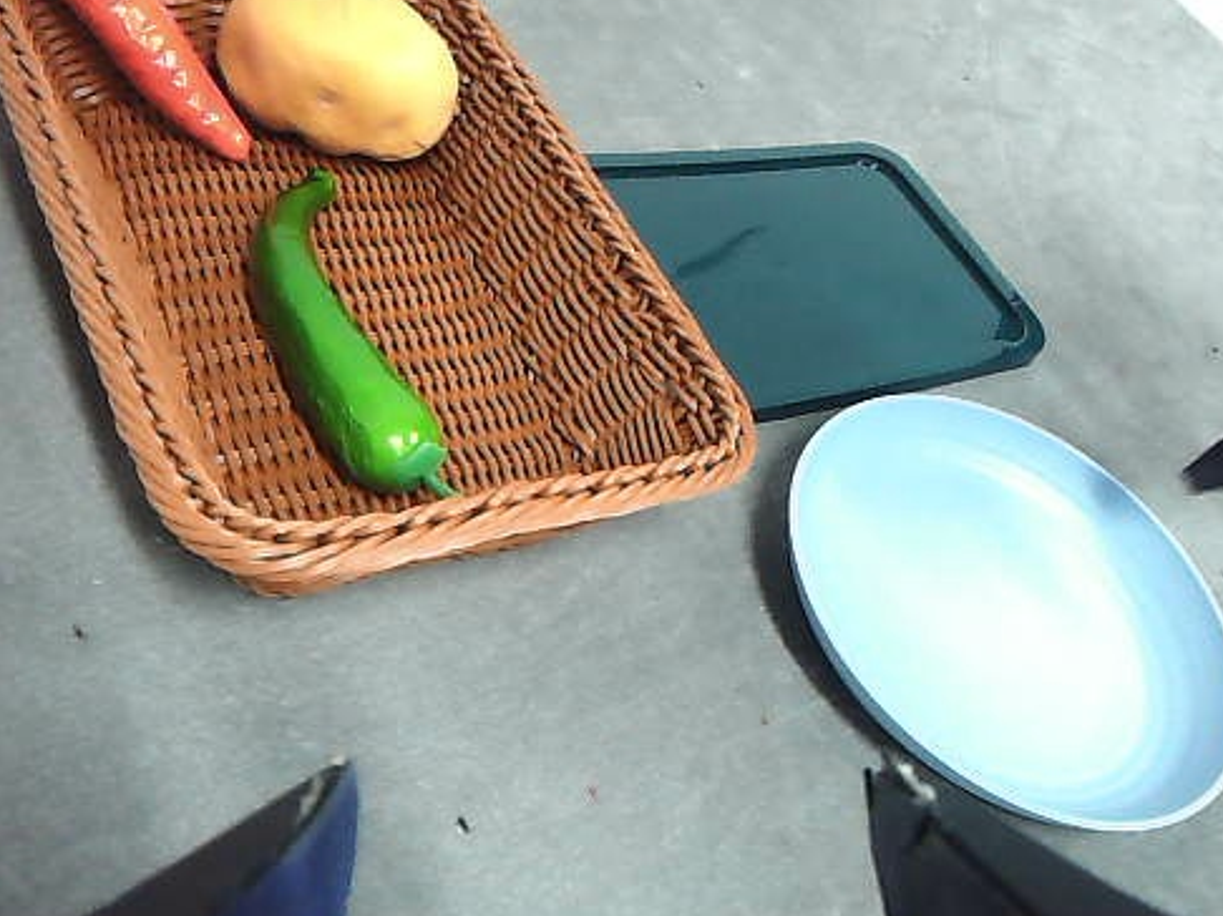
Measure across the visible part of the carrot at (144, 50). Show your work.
Real size ≈ 2.6 cm
Endpoints: (121, 71), (176, 23)
Size in the image = sqrt((176 - 121)^2 + (71 - 23)^2) = 73 px
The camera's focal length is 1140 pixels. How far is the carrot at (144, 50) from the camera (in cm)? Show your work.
Depth = focal length * real size / size in the image = 1140 * 2.6 / 73 = 40.6 cm
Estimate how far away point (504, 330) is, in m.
0.443
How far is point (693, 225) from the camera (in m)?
0.544
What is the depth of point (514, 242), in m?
0.449
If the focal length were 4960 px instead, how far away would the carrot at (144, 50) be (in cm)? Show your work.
Depth = focal length * real size / size in the image = 4960 * 2.6 / 73 = 176.7 cm
